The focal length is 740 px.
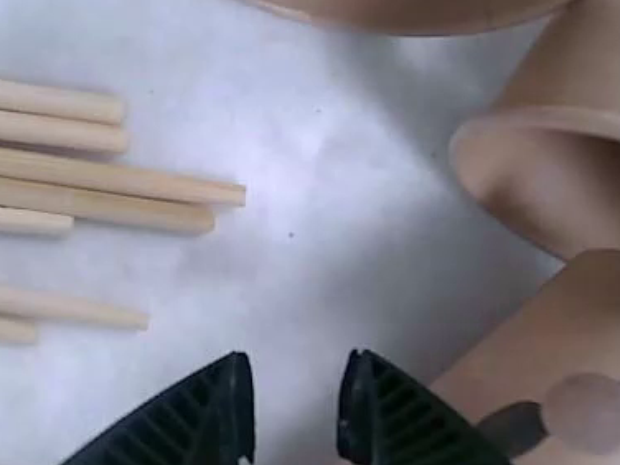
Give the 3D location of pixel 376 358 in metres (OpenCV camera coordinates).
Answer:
(0.012, 0.022, 0.130)

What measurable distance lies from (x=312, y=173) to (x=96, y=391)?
6.4cm

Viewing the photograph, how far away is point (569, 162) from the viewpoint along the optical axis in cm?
16.0

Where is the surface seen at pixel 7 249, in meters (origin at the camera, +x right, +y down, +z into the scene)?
(-0.061, 0.003, 0.148)

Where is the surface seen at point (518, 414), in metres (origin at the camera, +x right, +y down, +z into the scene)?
(0.034, 0.030, 0.122)

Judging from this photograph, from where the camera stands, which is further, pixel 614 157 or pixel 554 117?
pixel 614 157

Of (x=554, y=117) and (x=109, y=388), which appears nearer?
(x=554, y=117)

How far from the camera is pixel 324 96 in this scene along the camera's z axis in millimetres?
155

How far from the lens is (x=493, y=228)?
0.537 ft

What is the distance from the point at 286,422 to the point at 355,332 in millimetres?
25

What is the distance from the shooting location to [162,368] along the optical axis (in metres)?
0.154

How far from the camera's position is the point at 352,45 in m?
0.156

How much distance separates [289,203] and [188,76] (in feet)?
0.107

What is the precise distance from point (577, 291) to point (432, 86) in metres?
0.052

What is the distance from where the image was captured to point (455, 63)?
6.27 inches

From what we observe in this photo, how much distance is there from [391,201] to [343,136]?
17mm

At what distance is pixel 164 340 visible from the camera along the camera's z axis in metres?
0.154

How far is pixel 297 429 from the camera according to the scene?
15.8 cm

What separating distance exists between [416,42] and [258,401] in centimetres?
8.2

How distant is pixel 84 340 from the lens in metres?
0.151
